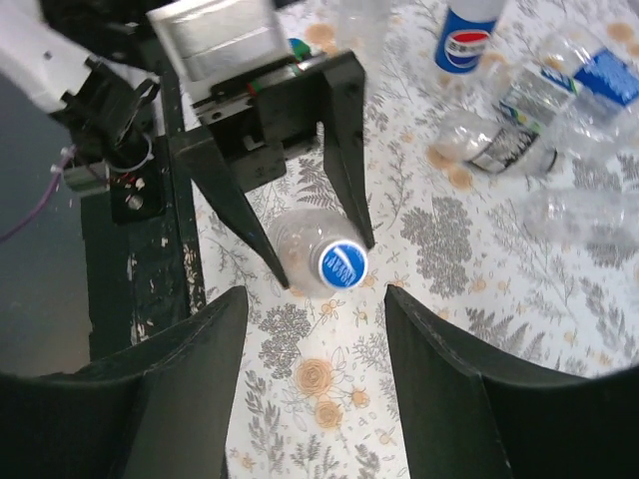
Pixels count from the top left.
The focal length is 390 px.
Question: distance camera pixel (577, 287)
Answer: roughly 17.9 inches

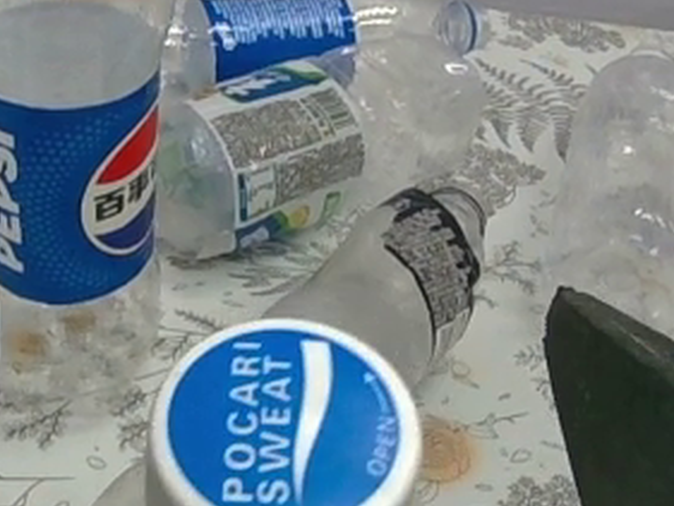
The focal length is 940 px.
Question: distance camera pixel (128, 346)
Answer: roughly 13.1 inches

